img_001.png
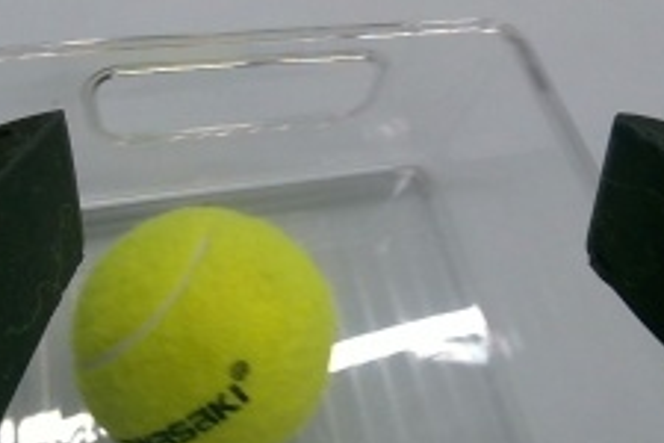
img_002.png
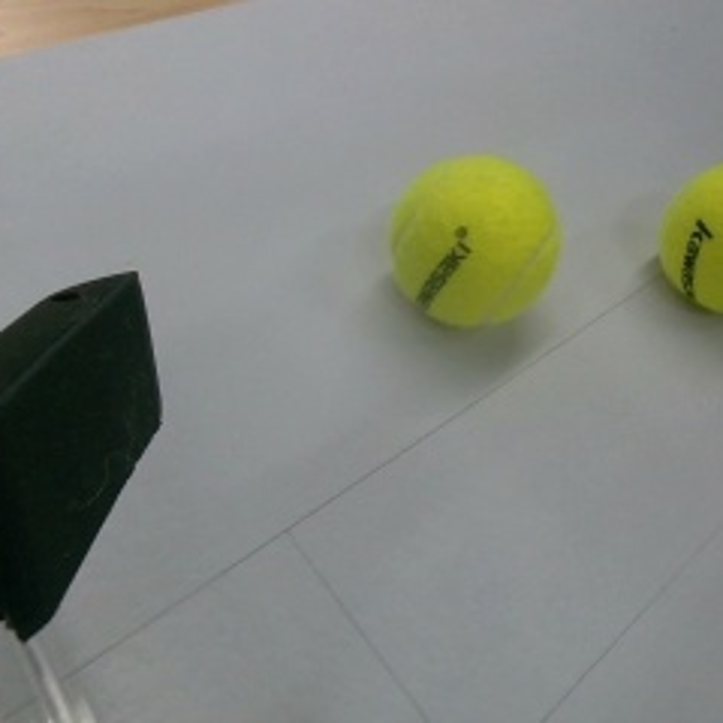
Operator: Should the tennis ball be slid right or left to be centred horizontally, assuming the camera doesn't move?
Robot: left
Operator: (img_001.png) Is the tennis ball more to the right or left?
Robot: left
